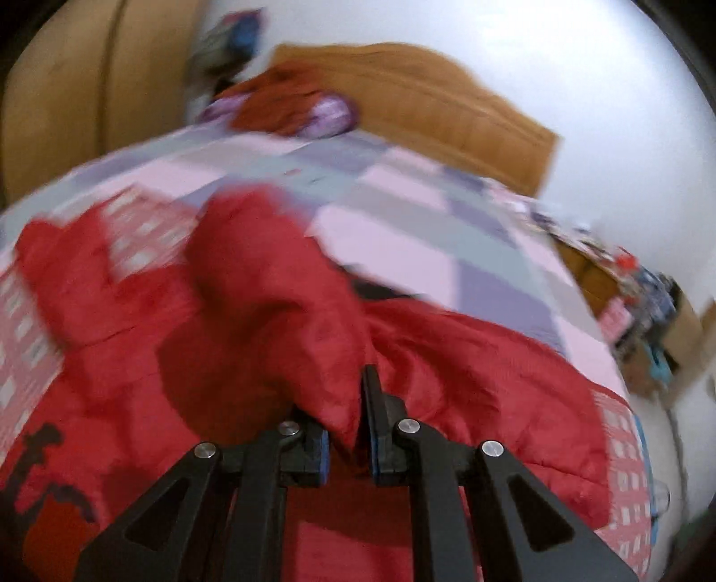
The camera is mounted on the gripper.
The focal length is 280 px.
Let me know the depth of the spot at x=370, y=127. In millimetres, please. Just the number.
1415
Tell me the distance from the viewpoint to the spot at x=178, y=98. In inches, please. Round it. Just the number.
53
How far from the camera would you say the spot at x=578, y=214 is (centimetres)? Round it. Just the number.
130
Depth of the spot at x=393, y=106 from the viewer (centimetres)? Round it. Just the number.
129
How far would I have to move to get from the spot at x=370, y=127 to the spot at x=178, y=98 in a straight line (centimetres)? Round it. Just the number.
154
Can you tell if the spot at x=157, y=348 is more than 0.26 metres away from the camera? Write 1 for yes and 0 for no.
0
